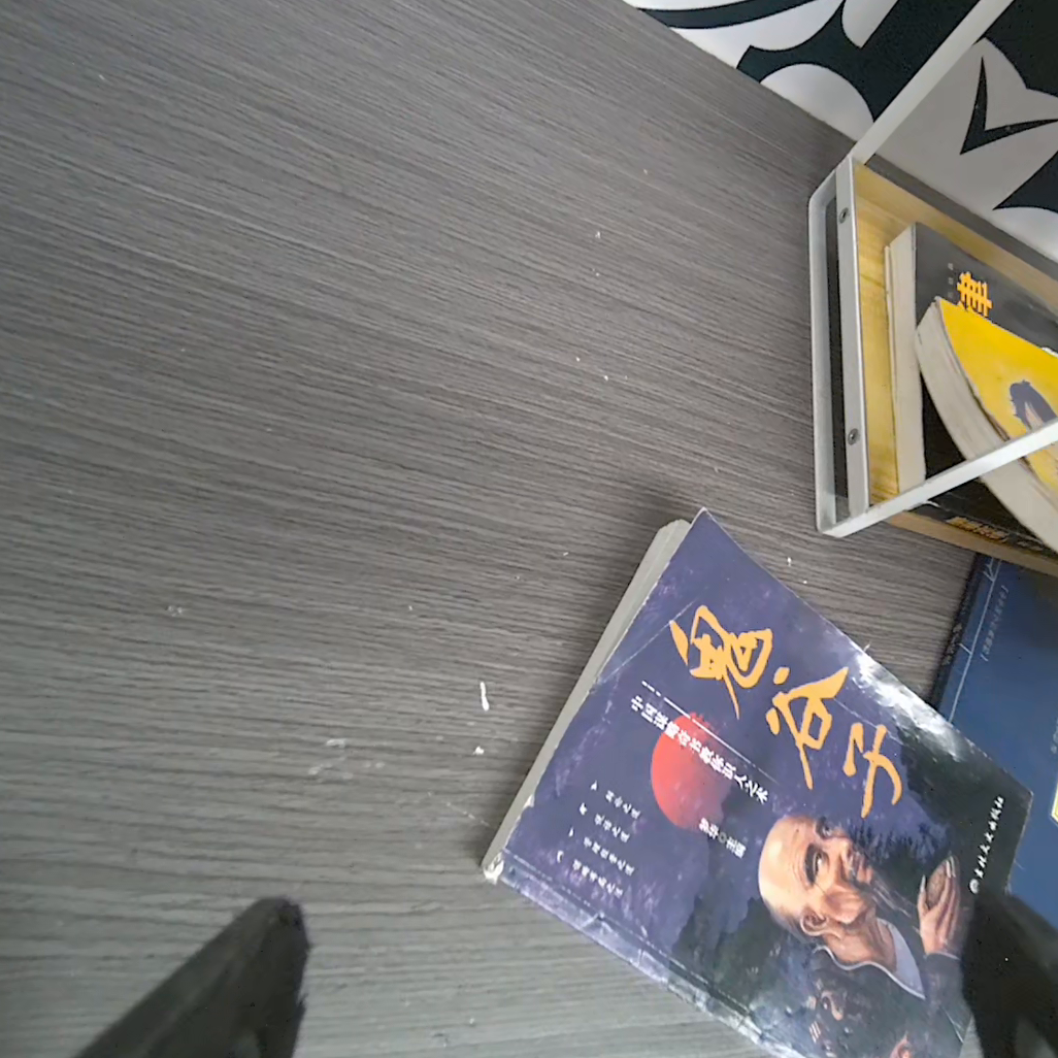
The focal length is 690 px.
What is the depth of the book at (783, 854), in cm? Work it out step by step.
True size ≈ 15.1 cm
Edge pixels: (691, 1000), (895, 679)
Size in the image = √((895 − 691)² + (1000 − 679)²) = 380 px
Depth = focal length × true size / size in the image = 690 × 15.1 / 380 = 27.4 cm
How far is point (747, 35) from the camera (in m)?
0.442
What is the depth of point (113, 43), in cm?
26.1
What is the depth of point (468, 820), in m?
0.243
